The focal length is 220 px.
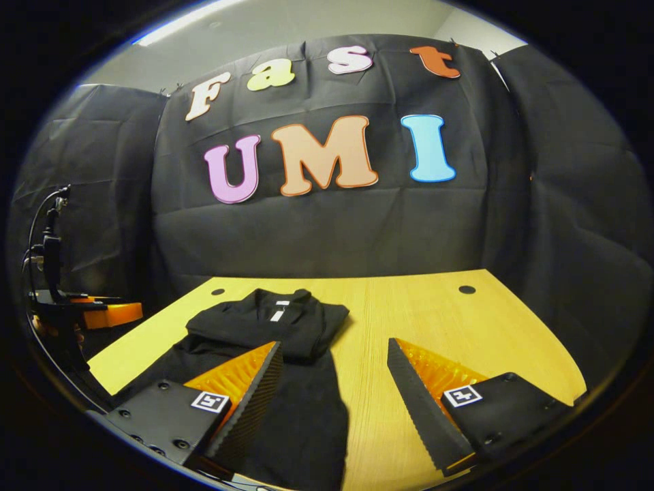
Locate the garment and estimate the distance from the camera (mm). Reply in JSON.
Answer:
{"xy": [278, 327], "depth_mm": 453}

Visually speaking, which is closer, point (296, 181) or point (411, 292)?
point (411, 292)

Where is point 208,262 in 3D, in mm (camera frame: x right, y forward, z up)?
(-563, 962, -81)

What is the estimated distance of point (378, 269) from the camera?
81.5 cm

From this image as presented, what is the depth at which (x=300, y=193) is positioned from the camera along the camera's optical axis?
812 mm

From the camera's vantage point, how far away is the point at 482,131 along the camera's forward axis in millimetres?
598

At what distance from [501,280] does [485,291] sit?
321mm

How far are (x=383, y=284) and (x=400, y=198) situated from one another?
13.48 inches

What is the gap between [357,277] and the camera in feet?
2.75

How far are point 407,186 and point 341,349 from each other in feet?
2.06

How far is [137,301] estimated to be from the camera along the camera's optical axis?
0.84 metres

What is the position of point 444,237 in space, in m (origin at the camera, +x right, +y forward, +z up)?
(0.424, 0.734, 0.042)

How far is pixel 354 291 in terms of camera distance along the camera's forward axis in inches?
25.77

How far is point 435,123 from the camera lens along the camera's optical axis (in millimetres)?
642

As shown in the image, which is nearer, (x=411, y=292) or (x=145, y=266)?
(x=411, y=292)

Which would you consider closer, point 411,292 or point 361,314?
point 361,314

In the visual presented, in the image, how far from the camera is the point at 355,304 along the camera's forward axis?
0.57m

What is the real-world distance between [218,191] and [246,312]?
0.63 meters
